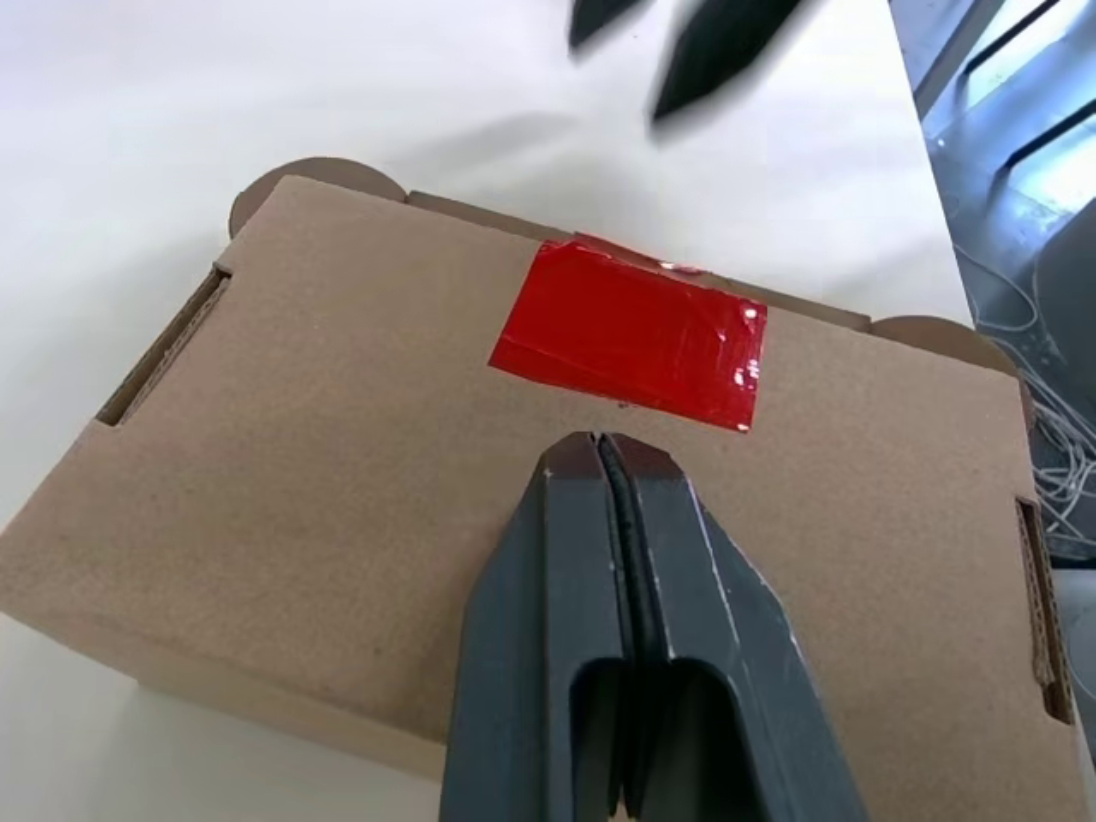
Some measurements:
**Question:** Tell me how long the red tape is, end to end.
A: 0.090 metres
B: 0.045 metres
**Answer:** B

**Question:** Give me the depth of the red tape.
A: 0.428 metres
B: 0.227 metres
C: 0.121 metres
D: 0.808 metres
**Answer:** C

